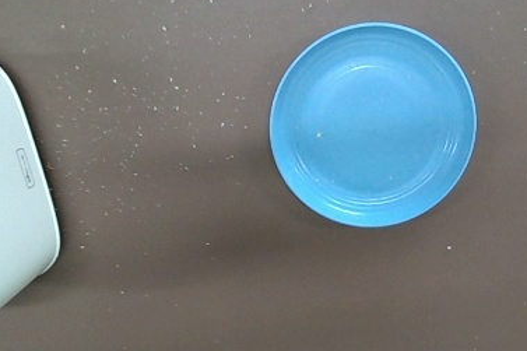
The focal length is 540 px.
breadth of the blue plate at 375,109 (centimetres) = 19.7
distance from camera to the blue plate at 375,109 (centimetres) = 53.1
